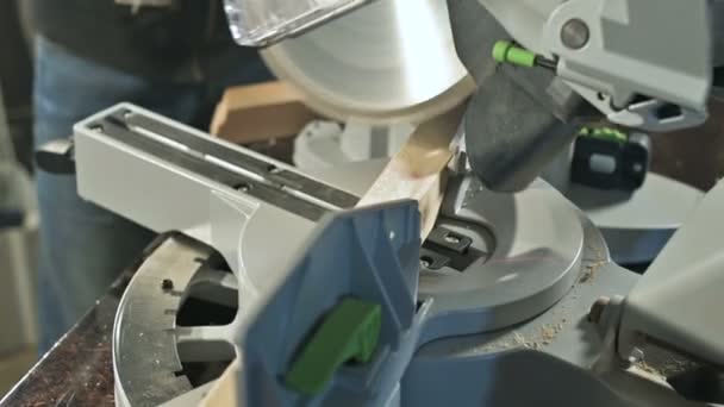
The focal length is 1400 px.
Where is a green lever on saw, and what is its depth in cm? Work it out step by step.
Pixel: (336, 345)
Opposite edges: (293, 389), (378, 305)
Apparent size = √((378 - 293)² + (389 - 305)²) = 120 px
Actual size ≈ 7.8 cm
Distance from the camera = focal length × actual size / apparent size = 1400 × 7.8 / 120 = 91.0 cm
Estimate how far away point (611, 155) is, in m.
1.336
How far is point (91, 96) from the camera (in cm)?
168.3
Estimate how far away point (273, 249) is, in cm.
114.8
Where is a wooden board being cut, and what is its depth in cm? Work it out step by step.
Pixel: (419, 168)
Opposite edges: (401, 199), (463, 104)
Apparent size = √((463 - 401)² + (199 - 104)²) = 113 px
Actual size ≈ 9.8 cm
Distance from the camera = focal length × actual size / apparent size = 1400 × 9.8 / 113 = 121.4 cm
